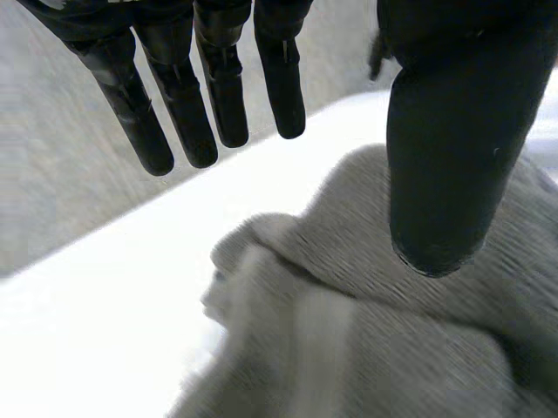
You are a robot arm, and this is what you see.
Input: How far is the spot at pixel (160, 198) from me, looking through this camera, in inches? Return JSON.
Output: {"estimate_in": 26.8}
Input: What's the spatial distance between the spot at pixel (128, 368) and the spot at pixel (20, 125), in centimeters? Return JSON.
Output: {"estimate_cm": 49.4}
